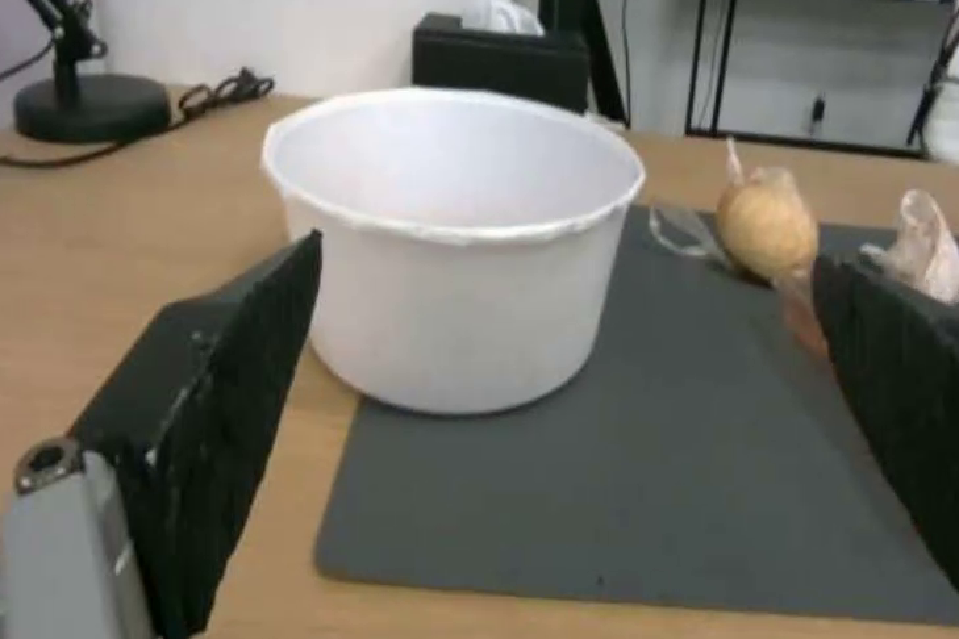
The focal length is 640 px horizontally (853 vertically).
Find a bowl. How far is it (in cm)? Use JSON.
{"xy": [453, 245], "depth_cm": 29.4}
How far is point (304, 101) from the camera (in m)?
0.83
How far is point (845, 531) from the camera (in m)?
0.31
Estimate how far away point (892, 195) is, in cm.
73.2
